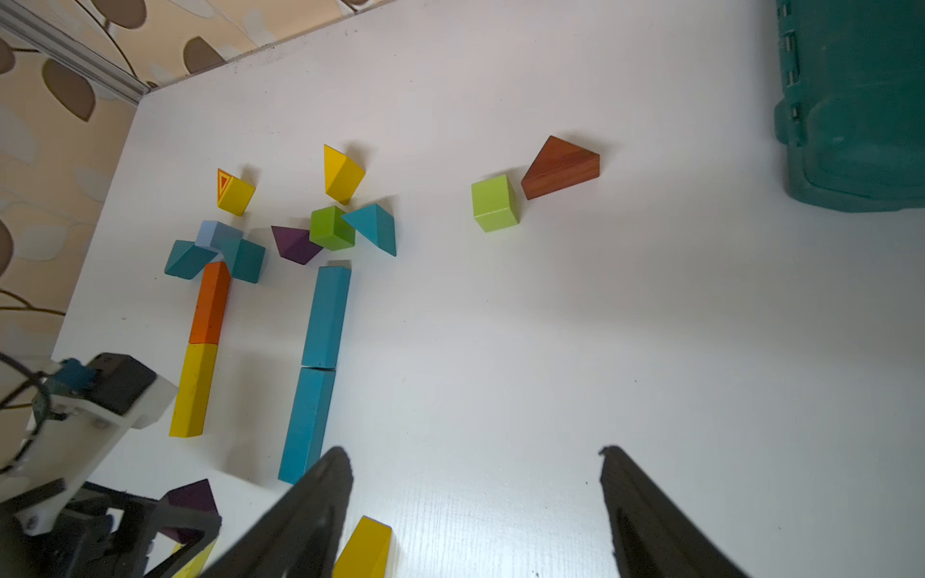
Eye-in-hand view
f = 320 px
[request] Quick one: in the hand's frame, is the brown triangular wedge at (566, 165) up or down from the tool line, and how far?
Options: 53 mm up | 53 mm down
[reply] 53 mm up
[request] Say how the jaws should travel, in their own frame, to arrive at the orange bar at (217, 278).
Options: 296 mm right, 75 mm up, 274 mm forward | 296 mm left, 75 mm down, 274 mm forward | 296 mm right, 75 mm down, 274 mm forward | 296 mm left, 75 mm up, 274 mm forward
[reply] 296 mm left, 75 mm down, 274 mm forward
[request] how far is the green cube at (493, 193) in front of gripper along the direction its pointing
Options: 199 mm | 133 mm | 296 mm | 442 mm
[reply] 199 mm
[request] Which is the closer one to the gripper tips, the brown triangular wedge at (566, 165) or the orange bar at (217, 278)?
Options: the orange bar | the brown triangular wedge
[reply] the brown triangular wedge
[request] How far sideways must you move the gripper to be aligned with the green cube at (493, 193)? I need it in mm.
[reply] 17 mm right
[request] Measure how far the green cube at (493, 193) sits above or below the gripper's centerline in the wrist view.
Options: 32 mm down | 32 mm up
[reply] 32 mm up
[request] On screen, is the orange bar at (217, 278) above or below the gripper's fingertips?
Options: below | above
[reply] above
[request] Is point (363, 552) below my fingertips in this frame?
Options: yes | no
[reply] yes
